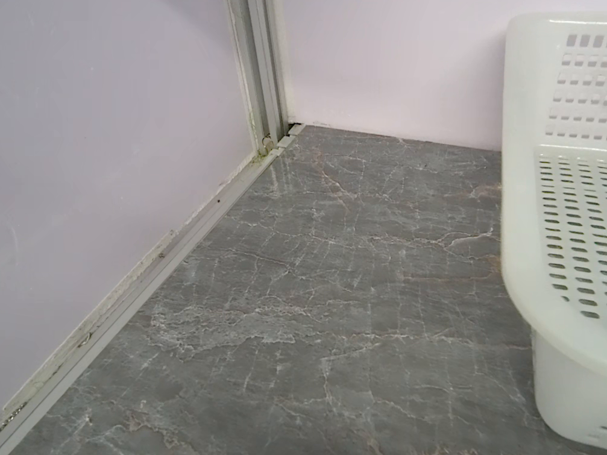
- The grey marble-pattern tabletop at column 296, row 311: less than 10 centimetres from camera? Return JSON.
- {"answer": false}
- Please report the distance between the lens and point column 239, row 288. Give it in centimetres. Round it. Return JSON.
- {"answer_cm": 29}
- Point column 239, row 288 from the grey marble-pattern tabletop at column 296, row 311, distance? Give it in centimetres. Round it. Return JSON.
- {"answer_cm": 5}
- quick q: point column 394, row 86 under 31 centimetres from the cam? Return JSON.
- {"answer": false}
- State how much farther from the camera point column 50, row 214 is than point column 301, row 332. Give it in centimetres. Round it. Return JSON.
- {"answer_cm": 5}
